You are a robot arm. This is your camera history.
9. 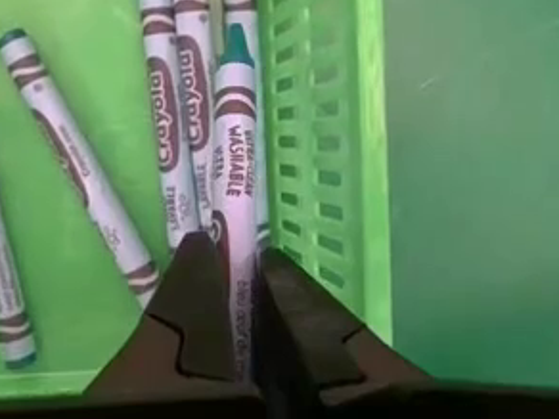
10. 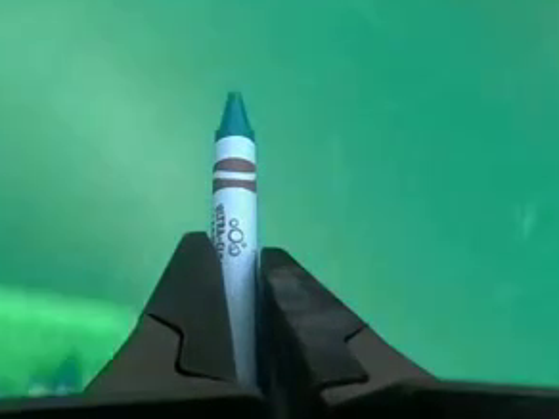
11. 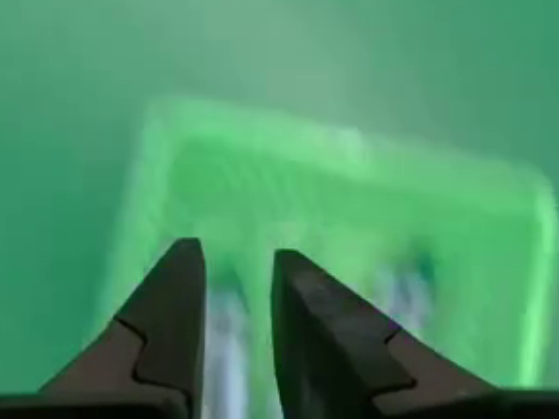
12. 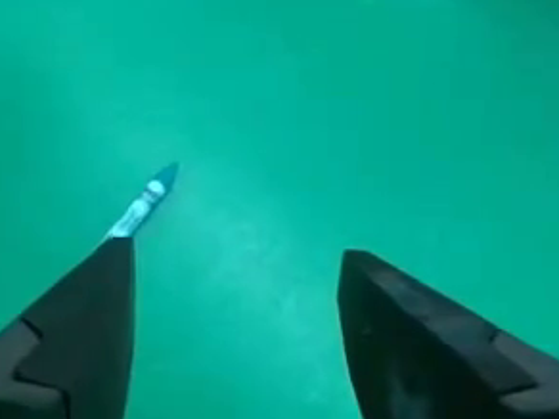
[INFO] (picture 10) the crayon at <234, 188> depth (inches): 4
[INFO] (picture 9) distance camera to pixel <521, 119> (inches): 7
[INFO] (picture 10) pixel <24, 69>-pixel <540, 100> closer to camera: pixel <24, 69>
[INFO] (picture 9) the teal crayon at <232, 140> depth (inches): 4
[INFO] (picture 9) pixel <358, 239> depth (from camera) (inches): 5
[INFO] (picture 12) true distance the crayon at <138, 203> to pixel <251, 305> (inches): 3
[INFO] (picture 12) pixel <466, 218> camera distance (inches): 12
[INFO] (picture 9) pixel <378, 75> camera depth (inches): 4
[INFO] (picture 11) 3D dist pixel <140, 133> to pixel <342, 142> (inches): 3
